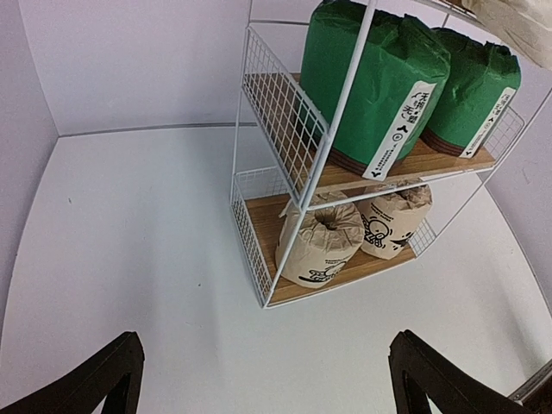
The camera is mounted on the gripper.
Prompt: Would turning the camera right reduce the error in centring the green rolls seen at x=371, y=86?
A) no
B) yes
Response: B

Prompt: If the green rolls seen at x=371, y=86 were pushed sideways toward the image's middle, would it go right or left?
A) right
B) left
Response: B

